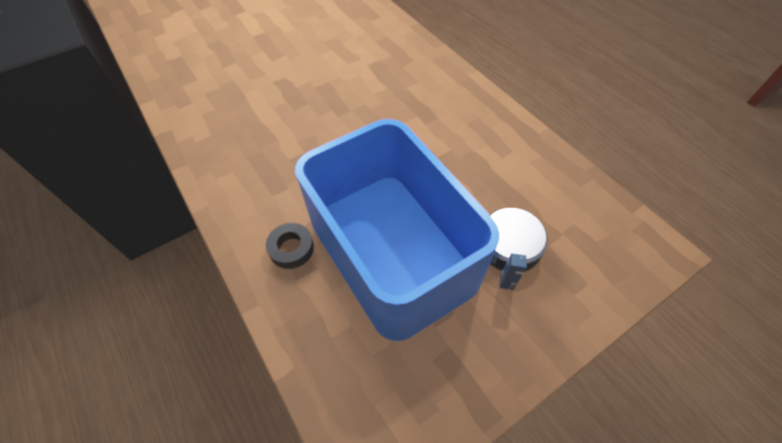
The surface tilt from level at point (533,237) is 0°.
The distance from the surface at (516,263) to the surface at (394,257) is 16 centimeters.
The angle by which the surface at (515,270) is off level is 89°.
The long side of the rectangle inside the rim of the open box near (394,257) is 21 centimeters.
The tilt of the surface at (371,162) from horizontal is 90°.
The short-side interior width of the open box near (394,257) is 14 centimeters.
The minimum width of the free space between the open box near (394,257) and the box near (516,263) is 2 centimeters.
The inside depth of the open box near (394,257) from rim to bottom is 11 centimeters.
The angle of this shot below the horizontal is 57°.
